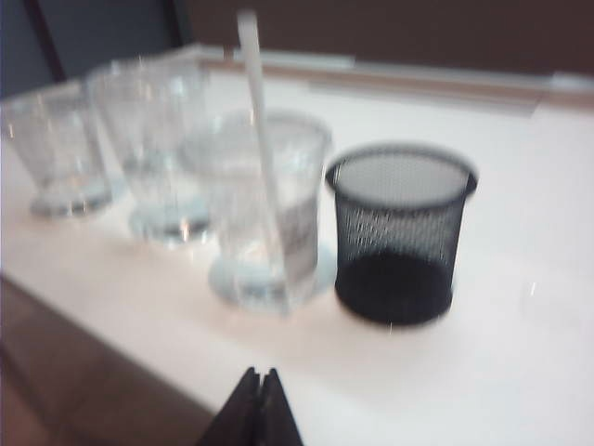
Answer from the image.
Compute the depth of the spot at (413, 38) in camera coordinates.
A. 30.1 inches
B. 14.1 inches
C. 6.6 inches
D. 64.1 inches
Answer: A
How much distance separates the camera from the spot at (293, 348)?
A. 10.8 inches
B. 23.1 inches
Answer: A
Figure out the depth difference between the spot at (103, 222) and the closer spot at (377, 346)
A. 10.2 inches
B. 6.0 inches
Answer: B
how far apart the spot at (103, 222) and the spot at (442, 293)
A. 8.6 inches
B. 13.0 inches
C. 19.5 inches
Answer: B
